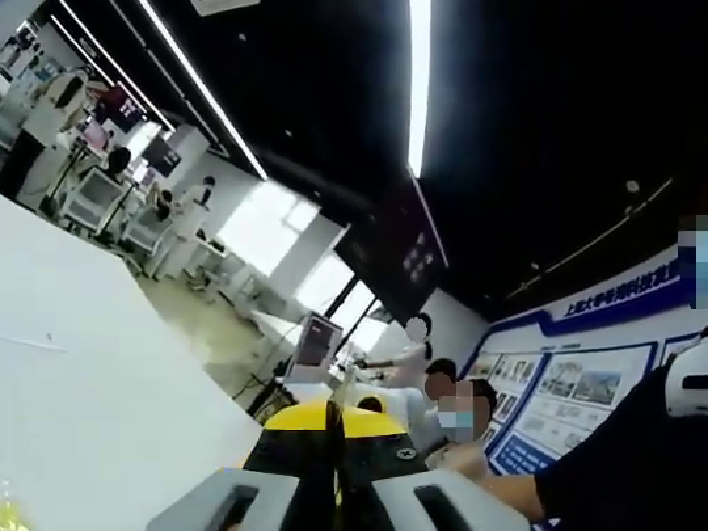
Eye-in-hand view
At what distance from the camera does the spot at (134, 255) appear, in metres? 2.78 m
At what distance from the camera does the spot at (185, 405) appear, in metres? 0.47 m
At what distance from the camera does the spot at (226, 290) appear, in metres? 4.68 m
